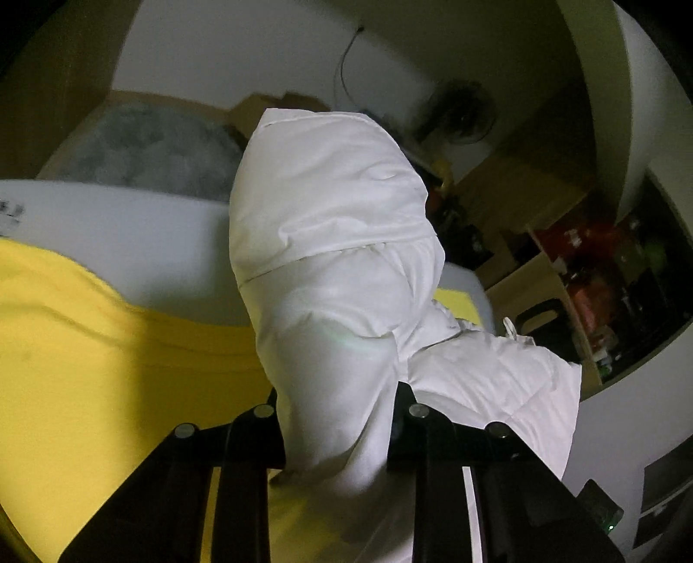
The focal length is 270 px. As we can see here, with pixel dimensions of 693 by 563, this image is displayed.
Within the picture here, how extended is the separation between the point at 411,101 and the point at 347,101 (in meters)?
0.455

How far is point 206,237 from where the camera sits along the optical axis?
31.2cm

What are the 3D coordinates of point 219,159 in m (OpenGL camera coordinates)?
(-0.531, 0.577, -0.973)

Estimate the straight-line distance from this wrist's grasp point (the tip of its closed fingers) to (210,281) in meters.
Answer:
0.224

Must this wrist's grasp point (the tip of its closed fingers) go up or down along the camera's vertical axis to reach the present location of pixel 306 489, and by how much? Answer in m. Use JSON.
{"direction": "down", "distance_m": 0.029}

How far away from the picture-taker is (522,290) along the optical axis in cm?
151.2

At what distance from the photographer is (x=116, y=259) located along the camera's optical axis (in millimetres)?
214

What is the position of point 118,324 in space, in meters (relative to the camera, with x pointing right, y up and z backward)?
(-0.208, -0.029, -0.184)

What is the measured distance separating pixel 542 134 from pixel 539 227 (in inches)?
37.22

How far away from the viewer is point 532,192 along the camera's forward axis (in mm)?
1697

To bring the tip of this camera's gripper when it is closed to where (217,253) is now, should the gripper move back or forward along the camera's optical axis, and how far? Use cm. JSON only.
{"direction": "forward", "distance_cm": 18.1}

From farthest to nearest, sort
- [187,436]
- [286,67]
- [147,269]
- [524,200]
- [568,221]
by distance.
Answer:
[524,200], [568,221], [286,67], [147,269], [187,436]

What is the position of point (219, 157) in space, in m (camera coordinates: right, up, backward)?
(-0.535, 0.589, -0.979)

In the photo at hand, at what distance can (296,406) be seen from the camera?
80mm

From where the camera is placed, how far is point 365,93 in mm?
1357

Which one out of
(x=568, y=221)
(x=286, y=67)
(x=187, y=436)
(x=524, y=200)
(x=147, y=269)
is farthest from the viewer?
(x=524, y=200)

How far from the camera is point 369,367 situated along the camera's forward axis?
85 mm

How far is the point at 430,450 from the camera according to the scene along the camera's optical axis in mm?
63

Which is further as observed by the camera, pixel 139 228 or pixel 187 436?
pixel 139 228

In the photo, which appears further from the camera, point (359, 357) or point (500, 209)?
point (500, 209)

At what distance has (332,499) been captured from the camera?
66mm

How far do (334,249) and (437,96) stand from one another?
1.897 metres

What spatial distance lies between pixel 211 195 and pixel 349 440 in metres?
1.014

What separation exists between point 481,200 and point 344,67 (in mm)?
1613

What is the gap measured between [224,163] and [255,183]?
1.107 metres

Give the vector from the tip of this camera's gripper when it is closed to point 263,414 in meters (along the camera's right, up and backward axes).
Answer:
(-0.027, -0.006, 0.049)

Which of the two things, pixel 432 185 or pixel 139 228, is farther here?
pixel 432 185
